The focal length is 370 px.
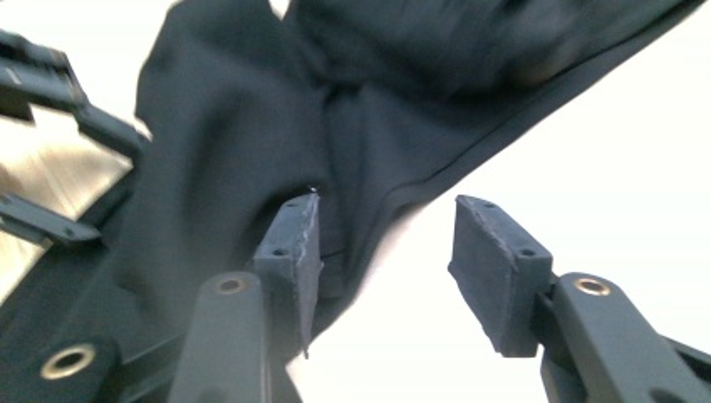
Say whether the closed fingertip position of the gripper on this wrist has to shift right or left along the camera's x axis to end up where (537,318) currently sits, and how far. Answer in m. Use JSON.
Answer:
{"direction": "right", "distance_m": 0.027}

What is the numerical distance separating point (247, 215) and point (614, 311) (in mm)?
147

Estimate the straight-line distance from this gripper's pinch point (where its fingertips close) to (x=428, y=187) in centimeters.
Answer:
7.9

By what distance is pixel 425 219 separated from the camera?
177mm

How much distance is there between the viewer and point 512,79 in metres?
0.196

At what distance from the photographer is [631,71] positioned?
0.211m

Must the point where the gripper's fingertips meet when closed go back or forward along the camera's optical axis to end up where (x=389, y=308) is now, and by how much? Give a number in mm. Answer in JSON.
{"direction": "forward", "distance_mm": 42}

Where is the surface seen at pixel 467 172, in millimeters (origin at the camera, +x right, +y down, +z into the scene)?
(59, -15, 190)

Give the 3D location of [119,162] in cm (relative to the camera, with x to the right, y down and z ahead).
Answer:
(-14.8, -2.5, 22.8)

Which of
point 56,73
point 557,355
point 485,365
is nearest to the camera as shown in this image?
point 557,355

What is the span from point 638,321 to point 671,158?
16.2cm

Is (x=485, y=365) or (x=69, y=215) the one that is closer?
(x=485, y=365)

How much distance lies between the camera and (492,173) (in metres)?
0.184

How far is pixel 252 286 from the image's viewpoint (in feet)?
0.222

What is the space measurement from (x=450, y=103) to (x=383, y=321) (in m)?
0.124

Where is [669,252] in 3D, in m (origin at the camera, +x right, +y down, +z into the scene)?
(0.129, 0.021, 0.148)

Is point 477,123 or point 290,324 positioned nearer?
point 290,324

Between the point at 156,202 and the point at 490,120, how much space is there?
17.3 centimetres

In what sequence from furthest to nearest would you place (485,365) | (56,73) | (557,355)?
(56,73) > (485,365) > (557,355)

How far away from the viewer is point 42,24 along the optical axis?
355mm

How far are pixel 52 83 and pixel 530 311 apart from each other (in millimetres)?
227

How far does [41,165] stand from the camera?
236 millimetres

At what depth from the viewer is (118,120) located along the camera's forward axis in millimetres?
193

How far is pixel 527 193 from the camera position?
0.174 metres

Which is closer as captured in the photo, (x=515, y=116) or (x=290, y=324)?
(x=290, y=324)

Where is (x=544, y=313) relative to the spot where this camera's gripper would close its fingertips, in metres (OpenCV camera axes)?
(0.027, 0.015, -0.043)
